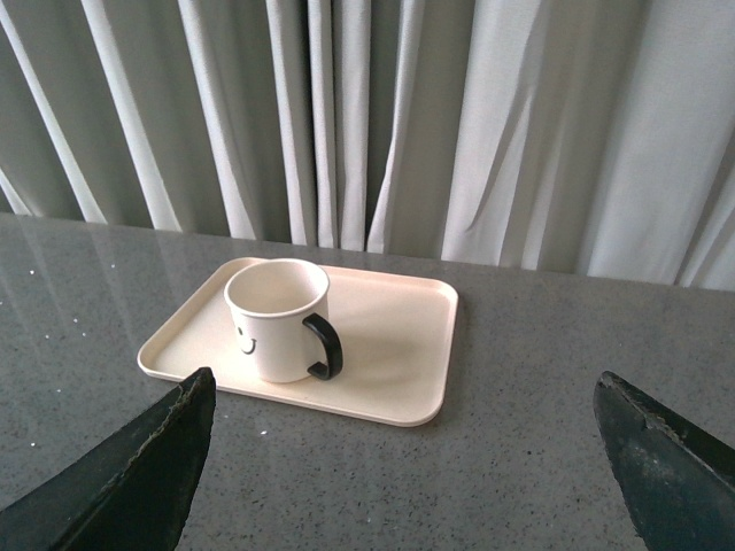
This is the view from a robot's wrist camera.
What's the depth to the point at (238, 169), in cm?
The point at (238, 169) sits about 62.6 centimetres away.
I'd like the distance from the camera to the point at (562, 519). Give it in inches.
Approximately 12.6 inches.
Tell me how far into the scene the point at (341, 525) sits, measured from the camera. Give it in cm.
31.8 centimetres, roughly.
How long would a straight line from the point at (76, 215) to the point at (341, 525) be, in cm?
approx 73.7 centimetres
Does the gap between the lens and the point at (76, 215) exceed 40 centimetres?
yep
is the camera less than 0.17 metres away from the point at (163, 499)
yep
